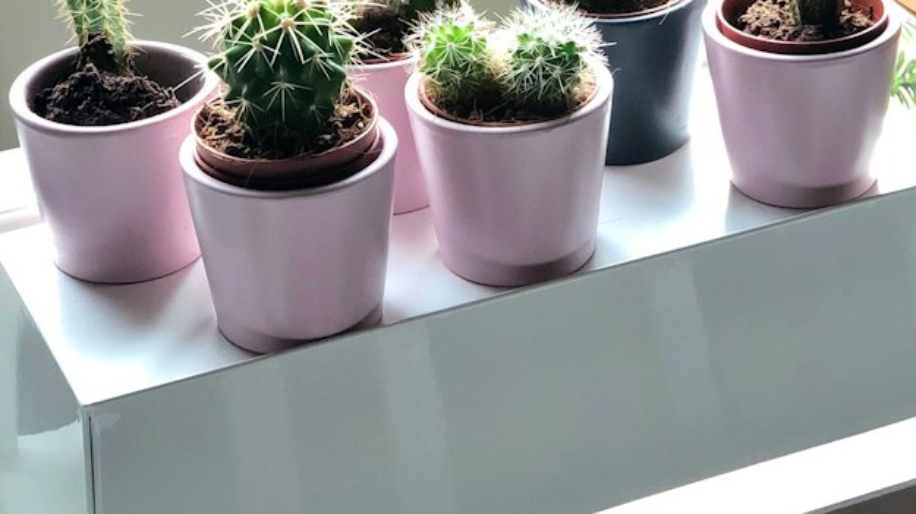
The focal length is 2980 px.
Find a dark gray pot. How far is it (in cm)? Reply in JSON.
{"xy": [647, 66], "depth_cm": 98.7}
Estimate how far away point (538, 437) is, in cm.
95.2
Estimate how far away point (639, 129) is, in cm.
100.6
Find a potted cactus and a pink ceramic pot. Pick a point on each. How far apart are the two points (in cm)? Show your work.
Potted cactus: pixel (803, 28), depth ≈ 97.7 cm
Pink ceramic pot: pixel (293, 251), depth ≈ 89.4 cm
Gap in the image plane ≈ 16.8 cm
Depth gap = 97.7 − 89.4 = 8.3 cm
Straight-line distance = √(gap in the image plane² + depth gap²) = √(16.8² + 8.3²) = 18.7 cm
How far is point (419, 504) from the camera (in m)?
0.94
